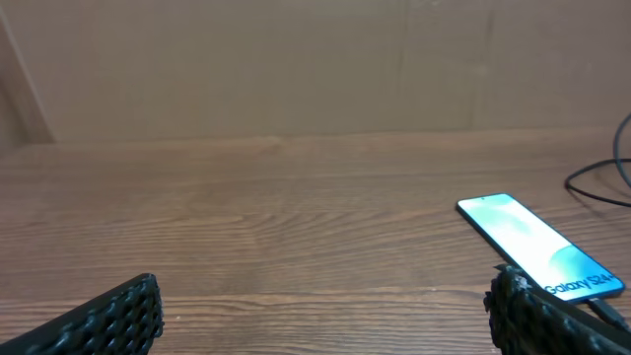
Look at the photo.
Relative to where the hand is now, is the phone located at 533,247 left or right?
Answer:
For the phone located at 533,247, it's right.
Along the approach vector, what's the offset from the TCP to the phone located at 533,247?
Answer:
Around 19.4 centimeters to go.
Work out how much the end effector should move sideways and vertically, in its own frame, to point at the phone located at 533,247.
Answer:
You'd move 22.6 centimeters to the right and 13.7 centimeters down.
